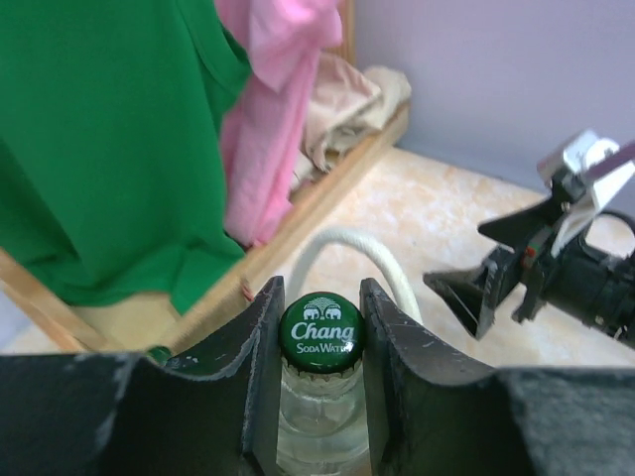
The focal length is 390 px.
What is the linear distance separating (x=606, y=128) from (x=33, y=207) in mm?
664

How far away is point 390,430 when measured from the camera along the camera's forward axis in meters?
0.072

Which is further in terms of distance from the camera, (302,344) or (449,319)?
(449,319)

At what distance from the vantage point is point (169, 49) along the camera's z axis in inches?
9.87

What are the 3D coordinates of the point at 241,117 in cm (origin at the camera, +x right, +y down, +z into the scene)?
(-8.0, -12.0, 38.3)

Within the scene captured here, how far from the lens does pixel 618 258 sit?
27.8 cm

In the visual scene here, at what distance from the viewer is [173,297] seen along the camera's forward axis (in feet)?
1.455

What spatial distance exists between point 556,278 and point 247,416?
29.4 cm

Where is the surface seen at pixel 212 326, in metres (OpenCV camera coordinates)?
(-0.082, 0.066, 0.291)

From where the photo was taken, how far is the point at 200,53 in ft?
0.860

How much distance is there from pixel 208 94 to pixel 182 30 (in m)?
0.050

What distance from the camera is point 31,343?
443mm

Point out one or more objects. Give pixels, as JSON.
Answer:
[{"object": "green Chang soda water cap", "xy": [319, 336]}]

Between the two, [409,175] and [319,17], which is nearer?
[319,17]

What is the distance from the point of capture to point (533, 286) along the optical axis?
0.294 m

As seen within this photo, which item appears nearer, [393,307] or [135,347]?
[393,307]

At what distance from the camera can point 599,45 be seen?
44.0cm

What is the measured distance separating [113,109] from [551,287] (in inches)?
14.15
